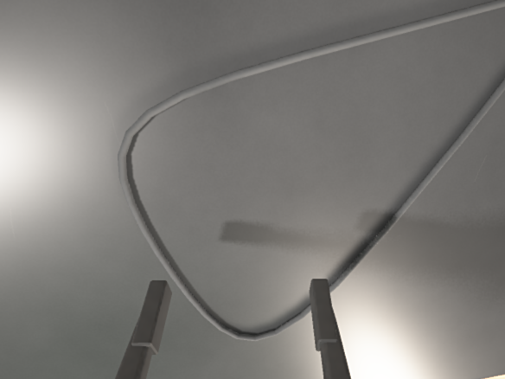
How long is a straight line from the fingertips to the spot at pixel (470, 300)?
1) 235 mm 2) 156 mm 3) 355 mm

2

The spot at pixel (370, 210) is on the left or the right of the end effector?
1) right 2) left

1

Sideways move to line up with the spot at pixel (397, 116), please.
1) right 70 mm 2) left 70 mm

1

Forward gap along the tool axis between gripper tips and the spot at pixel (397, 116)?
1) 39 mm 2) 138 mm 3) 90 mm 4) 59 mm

4

